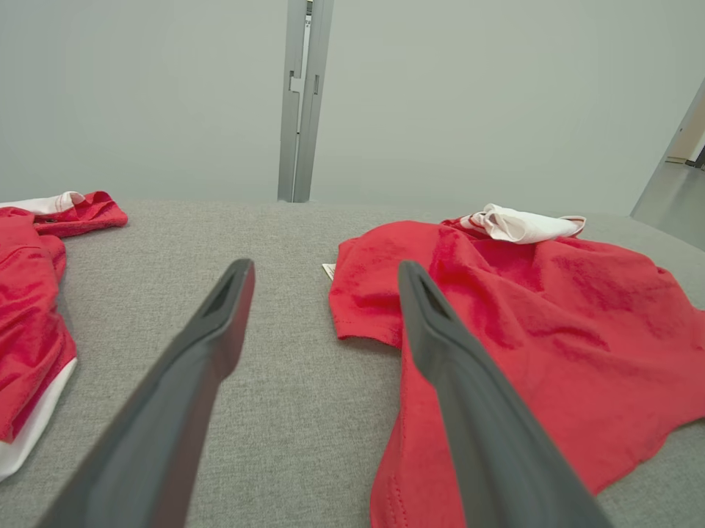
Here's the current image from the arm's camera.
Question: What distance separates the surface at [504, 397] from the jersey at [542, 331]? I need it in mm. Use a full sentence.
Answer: Going straight from the surface at [504, 397] to the jersey at [542, 331] covers 247 millimeters.

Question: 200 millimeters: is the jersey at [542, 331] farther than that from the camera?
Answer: Yes

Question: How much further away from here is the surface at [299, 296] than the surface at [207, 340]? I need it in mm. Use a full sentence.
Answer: The depth gap between the surface at [207, 340] and the farther surface at [299, 296] is 224 millimeters.

